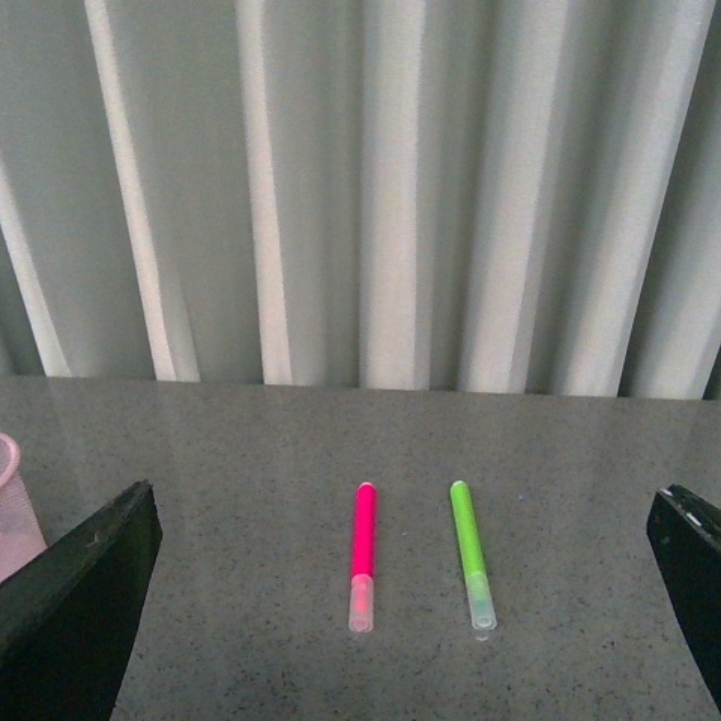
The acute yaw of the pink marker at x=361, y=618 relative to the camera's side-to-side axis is 88 deg.
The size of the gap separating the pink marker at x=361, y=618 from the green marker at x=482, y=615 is 61 mm.
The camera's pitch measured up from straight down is 62 deg.
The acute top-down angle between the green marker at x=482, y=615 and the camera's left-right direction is 89 deg.
